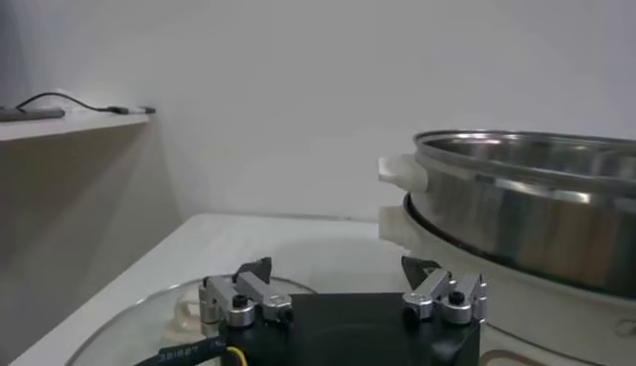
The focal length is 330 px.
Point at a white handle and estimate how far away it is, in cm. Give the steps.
Pixel: (400, 170)
Edge pixels: (379, 173), (426, 173)
Size in pixels = 426 − 379 = 47 px
Real size ≈ 4.5 cm
Distance = focal length × real size / size in pixels = 330 × 4.5 / 47 = 31.6 cm
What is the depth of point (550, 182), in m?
0.21
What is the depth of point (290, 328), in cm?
14.8
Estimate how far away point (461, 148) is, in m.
0.43
